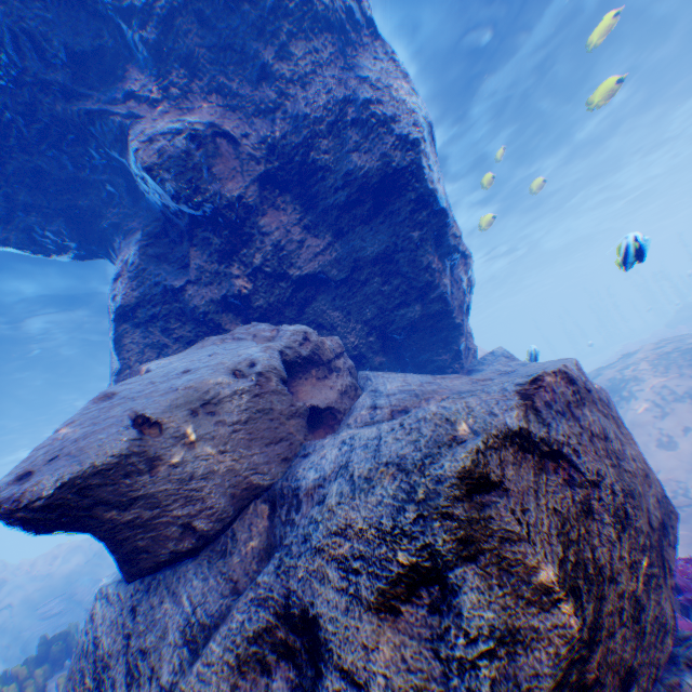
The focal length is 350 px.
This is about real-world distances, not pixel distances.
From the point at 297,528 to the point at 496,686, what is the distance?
134cm

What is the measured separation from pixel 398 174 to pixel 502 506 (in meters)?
4.79

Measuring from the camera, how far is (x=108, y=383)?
75.4 ft

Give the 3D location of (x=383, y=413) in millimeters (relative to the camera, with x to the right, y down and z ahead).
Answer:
(406, 736, 3770)

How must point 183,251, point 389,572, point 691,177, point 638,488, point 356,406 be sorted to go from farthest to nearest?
point 691,177 > point 183,251 > point 356,406 > point 638,488 > point 389,572

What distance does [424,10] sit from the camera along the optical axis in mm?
9320

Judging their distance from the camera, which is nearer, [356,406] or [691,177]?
[356,406]

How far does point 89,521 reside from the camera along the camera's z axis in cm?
241

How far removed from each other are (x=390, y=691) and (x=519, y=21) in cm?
1581

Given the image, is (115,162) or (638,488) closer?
(638,488)

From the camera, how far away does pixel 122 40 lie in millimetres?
4754

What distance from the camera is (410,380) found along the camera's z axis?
501 centimetres

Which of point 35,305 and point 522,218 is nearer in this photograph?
point 35,305

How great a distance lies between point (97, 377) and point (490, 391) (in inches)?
987

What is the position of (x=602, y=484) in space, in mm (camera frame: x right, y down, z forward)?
(1586, 858, 2137)

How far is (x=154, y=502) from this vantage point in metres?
2.64

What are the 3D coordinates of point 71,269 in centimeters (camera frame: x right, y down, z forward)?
(-996, -277, 1257)

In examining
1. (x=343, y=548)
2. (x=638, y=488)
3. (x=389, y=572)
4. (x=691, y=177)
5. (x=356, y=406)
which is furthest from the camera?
(x=691, y=177)

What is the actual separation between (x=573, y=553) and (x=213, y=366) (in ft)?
10.9

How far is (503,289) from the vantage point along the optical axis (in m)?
49.6

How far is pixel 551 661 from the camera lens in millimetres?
1479

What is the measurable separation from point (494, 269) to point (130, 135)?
126ft

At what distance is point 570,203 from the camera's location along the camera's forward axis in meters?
28.2
